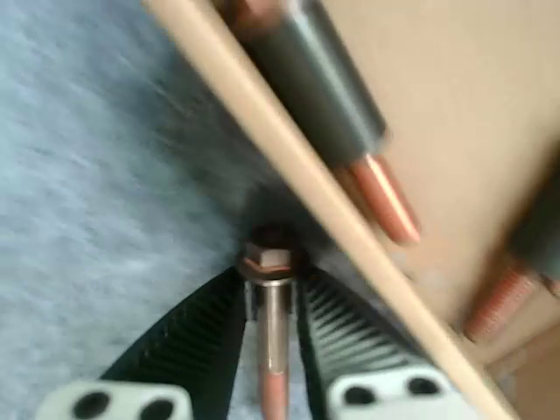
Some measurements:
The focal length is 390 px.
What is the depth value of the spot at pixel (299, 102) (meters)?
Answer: I'd say 0.085 m.
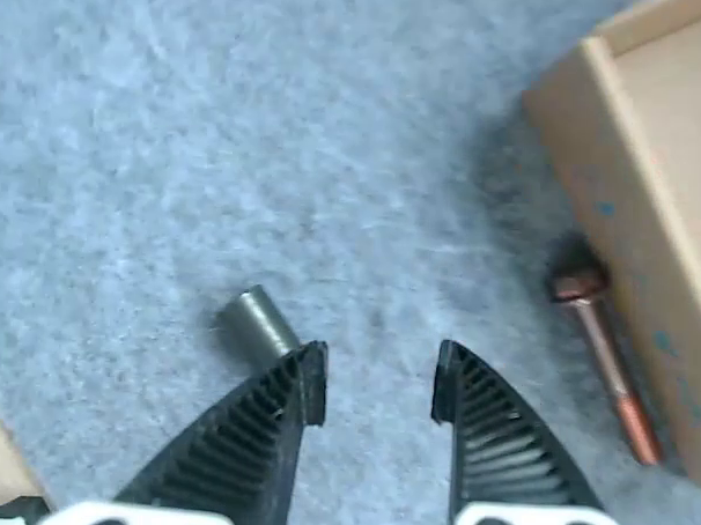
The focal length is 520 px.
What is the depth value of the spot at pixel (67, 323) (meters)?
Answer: I'd say 0.180 m.
